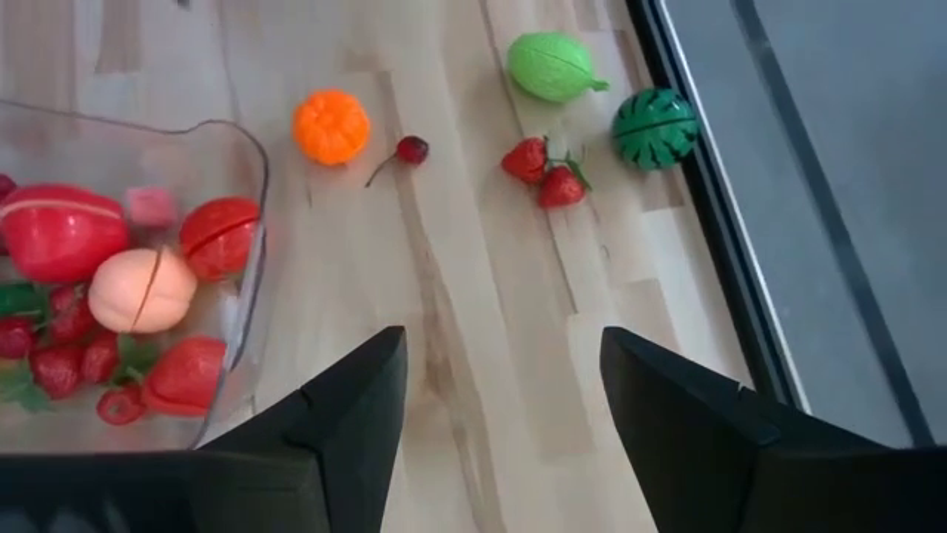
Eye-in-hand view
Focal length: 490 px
### If only the right half of the picture were blacked out, would the striped dark green watermelon be mostly blacked out too?
yes

### When the striped dark green watermelon and the cherry at pixel x=412, y=147 are slid together sideways, which edge of the cherry at pixel x=412, y=147 makes contact, left or right?
right

